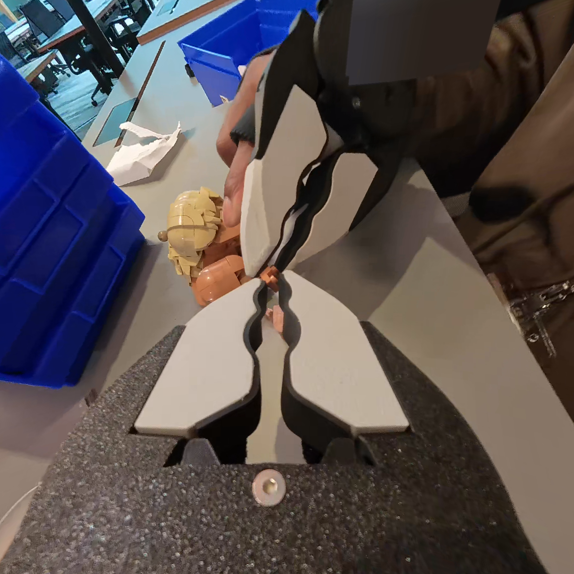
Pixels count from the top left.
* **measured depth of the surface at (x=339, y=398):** 7.0 cm
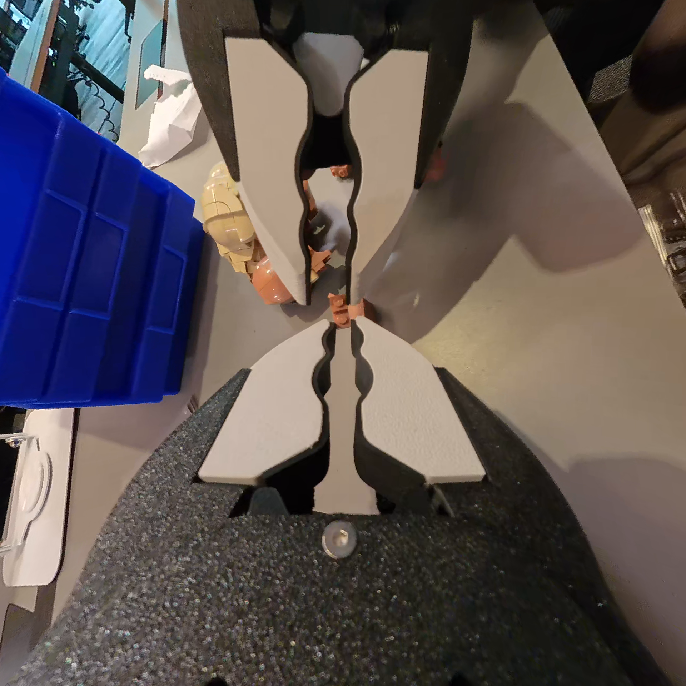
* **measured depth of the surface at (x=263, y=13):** 9.5 cm
